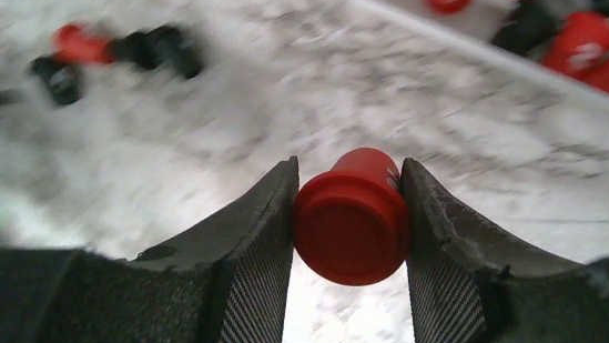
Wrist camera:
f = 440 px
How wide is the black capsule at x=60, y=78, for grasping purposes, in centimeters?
My estimate is 3.4 centimeters.

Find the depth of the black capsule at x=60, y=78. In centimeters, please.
Roughly 39.2 centimeters.

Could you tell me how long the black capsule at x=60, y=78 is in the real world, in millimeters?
Approximately 48 millimeters.

